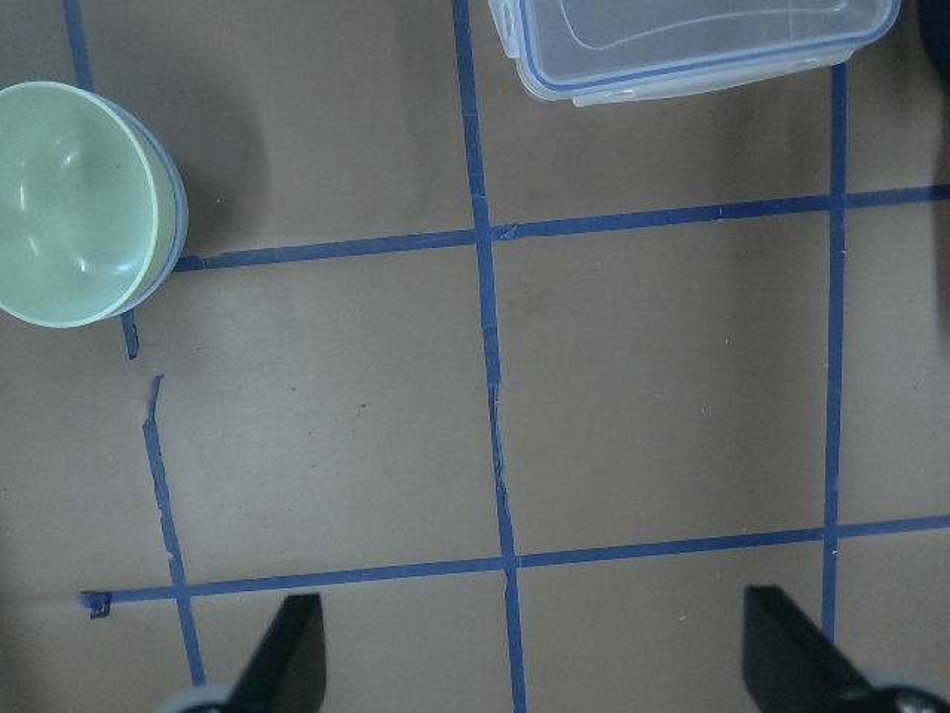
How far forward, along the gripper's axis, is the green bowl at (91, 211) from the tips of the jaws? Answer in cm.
30.3 centimetres

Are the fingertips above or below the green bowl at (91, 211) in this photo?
Below

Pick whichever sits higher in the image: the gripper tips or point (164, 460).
Point (164, 460)

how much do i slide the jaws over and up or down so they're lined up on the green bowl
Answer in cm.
Left by 26.5 centimetres, up by 11.9 centimetres

